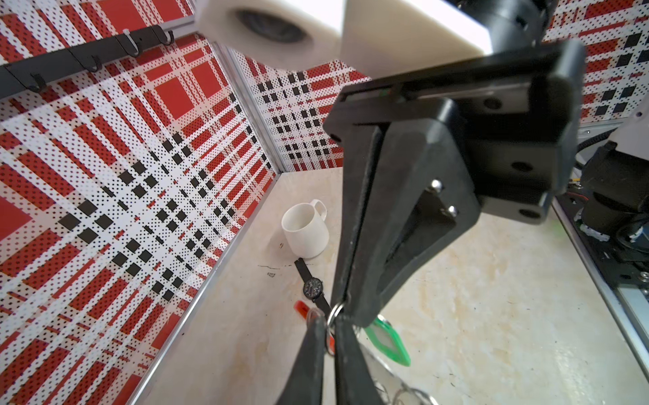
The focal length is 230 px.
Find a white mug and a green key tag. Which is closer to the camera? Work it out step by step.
White mug: at (312, 245), depth ≈ 49.3 cm
Green key tag: at (382, 333), depth ≈ 12.5 cm
Comparison: 12.5 < 49.3
Closer to the camera: green key tag
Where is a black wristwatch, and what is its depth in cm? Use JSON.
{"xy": [312, 289], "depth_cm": 45.2}
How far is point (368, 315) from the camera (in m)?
0.100
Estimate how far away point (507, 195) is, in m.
0.098
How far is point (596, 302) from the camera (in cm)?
31.4
